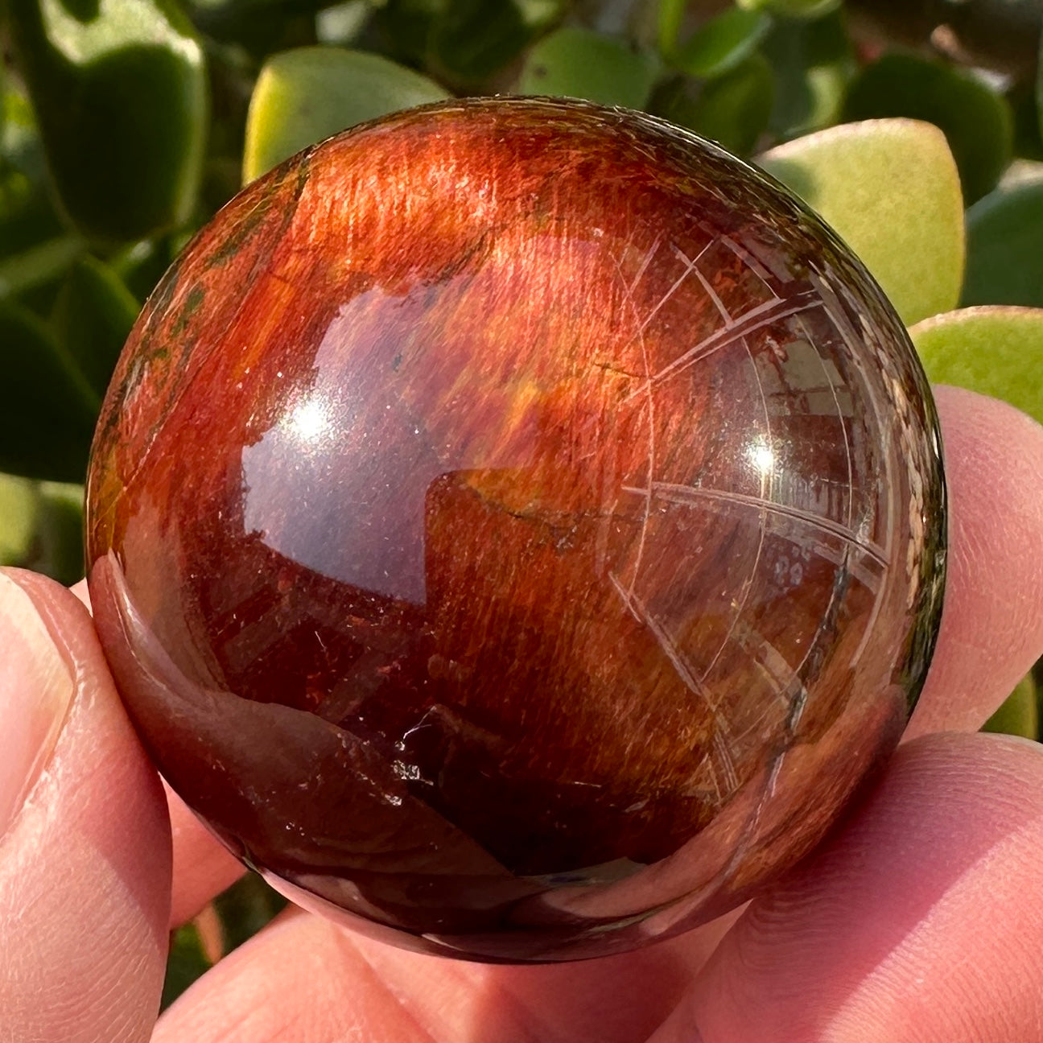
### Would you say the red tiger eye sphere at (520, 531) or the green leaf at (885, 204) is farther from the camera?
The green leaf.

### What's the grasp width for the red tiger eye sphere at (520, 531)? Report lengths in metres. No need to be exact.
0.04 metres.

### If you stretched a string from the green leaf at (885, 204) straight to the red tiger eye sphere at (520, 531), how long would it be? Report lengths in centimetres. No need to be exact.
6 centimetres.

